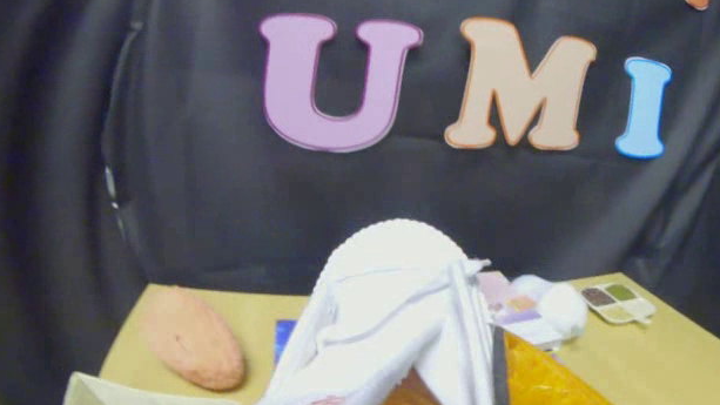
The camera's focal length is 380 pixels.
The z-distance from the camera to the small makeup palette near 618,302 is 67 cm.
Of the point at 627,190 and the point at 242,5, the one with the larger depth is the point at 627,190.
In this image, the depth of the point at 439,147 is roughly 81 cm.
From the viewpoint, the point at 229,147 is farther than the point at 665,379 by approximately 34 cm.
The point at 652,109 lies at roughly 79 cm from the camera.
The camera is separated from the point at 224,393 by 48 cm.
